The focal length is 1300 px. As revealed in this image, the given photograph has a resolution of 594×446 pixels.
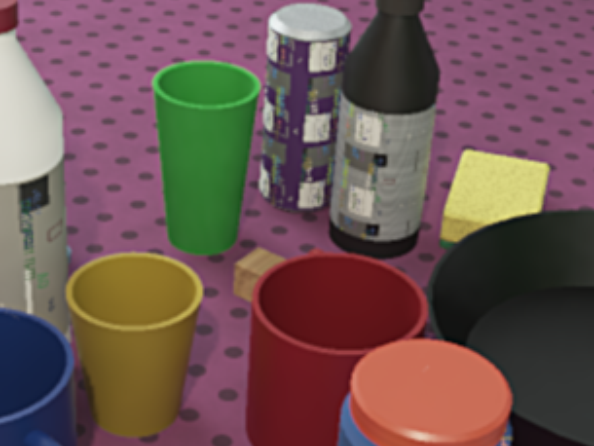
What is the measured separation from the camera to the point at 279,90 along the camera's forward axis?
84.3 cm

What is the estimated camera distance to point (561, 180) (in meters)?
0.953

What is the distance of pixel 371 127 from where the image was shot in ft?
2.618

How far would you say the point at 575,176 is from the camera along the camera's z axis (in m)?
0.959

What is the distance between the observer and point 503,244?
2.653 feet

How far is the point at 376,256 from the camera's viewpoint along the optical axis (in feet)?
2.770

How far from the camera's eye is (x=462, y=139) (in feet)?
3.274
